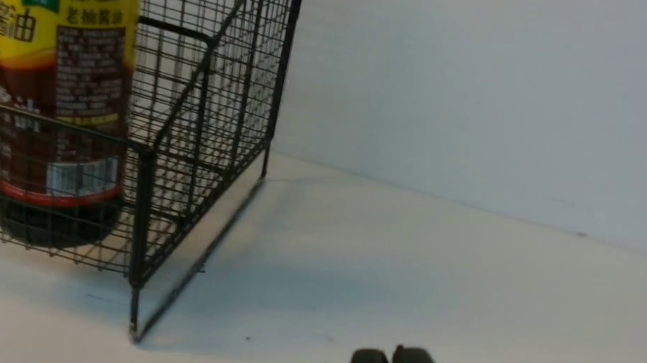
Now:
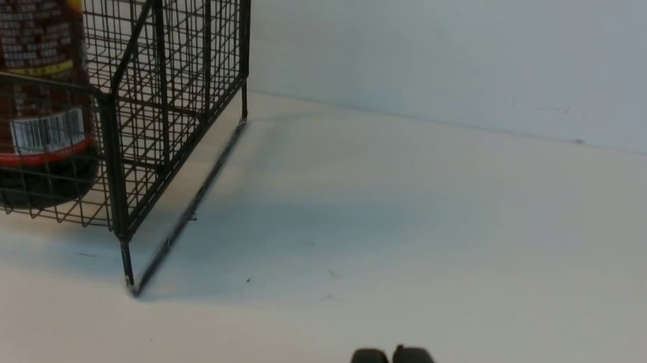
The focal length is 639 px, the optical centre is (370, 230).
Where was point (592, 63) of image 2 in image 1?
[600, 163]
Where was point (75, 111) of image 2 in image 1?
[111, 161]
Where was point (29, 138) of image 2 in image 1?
[63, 181]
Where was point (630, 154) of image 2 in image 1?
[629, 252]
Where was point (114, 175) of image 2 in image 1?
[140, 224]
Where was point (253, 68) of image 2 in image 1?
[278, 131]
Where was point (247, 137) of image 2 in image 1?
[262, 196]
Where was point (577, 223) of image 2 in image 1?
[574, 316]
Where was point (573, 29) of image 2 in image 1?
[585, 130]
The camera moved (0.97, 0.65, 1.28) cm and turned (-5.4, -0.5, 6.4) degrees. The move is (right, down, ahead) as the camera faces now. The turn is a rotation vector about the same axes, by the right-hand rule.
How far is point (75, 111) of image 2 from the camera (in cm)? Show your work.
Match in image 1: (111, 161)
Lens distortion: small
Corrected for the turn = (111, 161) rotated by (5.4, 0.5, -6.4) degrees = (105, 129)
Disparity in x = 105 − 75 = 30 px
Pixels from centre = 105 − 370 = -265 px
Depth = (focal length × move right − pixels from centre × move ahead) ÷ disparity = (639 × 0.97 − (-265) × 1.28) ÷ 30 = (619.83 − (-339.2)) ÷ 30 = 959.03 ÷ 30 = 32.0 cm
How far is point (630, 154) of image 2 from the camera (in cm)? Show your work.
Match in image 1: (629, 252)
Lens distortion: small
Corrected for the turn = (629, 252) rotated by (5.4, 0.5, -6.4) degrees = (634, 162)
Disparity in y = 162 − 154 = 8 px, too small to triangulate
Depth by eye ≈ 57.9 cm
